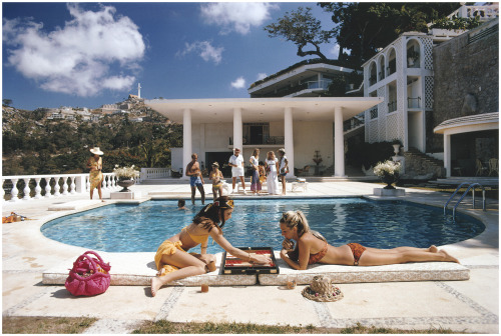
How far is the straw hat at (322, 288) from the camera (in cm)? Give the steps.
Endpoints: (301, 293), (343, 293)
Physical size ≈ 36.6 cm
Size in pixels = 343 - 301 = 42 px
Focal length ≈ 300 px
Distance = focal length × physical size / size in pixels = 300 × 36.6 / 42 = 261.4 cm
